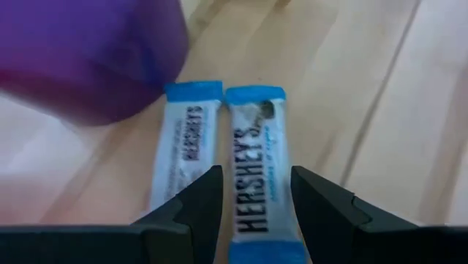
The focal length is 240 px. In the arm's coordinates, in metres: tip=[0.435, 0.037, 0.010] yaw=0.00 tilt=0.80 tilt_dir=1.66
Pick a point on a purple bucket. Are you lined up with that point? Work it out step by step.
Purple bucket: at (88, 50)
Going straight down, the gripper lands at: (258, 179)
Offset right in the picture ≈ -0.066 m
Offset up in the picture ≈ 0.041 m
Picture right, in the arm's axes = (cos(yaw), sin(yaw)) = (cos(0.00), sin(0.00)) = (1.000, 0.000)
Picture up, in the arm's axes = (-sin(yaw), cos(yaw)) = (0.000, 1.000)
Move = offset right × picture right + offset up × picture up = -0.066 × (1.000, 0.000) + 0.041 × (0.000, 1.000) = (-0.066, 0.041) m
Goal = tip + move = (0.435, 0.037) + (-0.066, 0.041) = (0.369, 0.078) m
Distance to move = √((-0.066)² + 0.041²) = 0.078 m
Lined up (within 0.02 m)? 0.078 ≥ 0.02, so no
